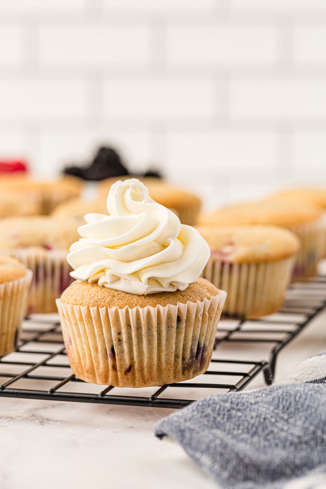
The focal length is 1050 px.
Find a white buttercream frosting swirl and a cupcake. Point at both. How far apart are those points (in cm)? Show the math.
White buttercream frosting swirl: at (137, 245), depth ≈ 43.2 cm
Cupcake: at (139, 296), depth ≈ 42.7 cm
Offset across the image ≈ 2.1 cm
Depth offset = 43.2 − 42.7 = 0.5 cm
Distance = √(offset across the image² + depth offset²) = √(2.1² + 0.5²) = 2.2 cm
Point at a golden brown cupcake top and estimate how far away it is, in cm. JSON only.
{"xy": [134, 300], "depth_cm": 42.5}
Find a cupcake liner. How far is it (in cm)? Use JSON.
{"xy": [140, 342], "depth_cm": 43.1}
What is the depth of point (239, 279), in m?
0.546
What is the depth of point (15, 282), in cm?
47.3
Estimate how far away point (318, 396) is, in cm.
37.6
